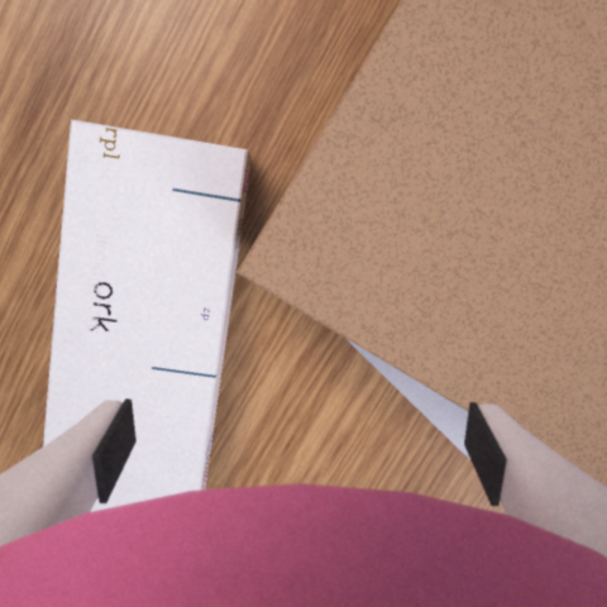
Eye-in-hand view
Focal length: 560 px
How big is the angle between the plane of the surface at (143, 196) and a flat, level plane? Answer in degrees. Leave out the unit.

0

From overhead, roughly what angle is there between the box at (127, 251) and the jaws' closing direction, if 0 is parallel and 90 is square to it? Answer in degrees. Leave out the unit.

82

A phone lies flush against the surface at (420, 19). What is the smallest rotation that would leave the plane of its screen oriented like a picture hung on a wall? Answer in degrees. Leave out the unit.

90

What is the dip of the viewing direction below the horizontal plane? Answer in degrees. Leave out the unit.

79

